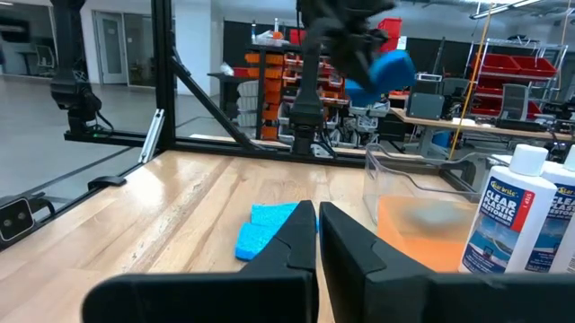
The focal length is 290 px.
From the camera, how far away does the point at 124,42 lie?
432.1 cm

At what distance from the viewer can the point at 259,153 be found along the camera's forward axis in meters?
0.784

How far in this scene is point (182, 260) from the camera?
14.07 inches

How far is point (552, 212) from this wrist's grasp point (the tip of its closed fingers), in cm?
26.9

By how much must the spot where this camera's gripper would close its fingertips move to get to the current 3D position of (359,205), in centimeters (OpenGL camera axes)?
(12.8, -6.3, -45.5)

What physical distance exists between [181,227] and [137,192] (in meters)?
0.154

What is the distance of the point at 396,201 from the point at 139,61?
4917 millimetres

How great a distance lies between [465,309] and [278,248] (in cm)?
4.0

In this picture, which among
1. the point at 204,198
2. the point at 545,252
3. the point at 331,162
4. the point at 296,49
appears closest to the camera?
the point at 545,252

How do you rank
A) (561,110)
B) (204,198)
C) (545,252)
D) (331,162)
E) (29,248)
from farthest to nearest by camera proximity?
(561,110) → (331,162) → (204,198) → (29,248) → (545,252)

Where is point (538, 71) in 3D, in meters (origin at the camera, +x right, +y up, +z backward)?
(2.638, 0.966, -3.042)

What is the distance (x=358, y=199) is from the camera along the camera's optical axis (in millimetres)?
588

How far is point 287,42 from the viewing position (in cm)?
219.7

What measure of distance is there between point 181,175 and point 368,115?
5.743 ft

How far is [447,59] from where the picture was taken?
12.029 feet

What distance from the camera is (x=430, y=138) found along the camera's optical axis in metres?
2.659

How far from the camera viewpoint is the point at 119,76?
4.422 meters

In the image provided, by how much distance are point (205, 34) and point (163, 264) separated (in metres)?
3.271

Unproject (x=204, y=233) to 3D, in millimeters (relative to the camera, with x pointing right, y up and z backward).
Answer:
(-121, -102, -419)

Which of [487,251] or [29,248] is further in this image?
[29,248]

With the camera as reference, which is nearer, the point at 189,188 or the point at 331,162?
the point at 189,188

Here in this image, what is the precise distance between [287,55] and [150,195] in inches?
73.23

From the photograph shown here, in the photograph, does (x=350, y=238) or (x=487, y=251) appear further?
(x=487, y=251)

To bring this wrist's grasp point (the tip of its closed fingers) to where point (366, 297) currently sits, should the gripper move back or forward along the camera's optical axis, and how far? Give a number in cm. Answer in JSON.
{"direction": "back", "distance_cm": 5.0}

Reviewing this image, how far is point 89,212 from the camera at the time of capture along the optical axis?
17.36 inches

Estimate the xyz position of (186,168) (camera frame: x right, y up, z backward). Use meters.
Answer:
(-0.231, -0.012, -0.661)

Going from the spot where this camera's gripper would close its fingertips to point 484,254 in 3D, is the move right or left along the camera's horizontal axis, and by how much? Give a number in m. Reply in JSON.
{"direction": "right", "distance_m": 0.185}
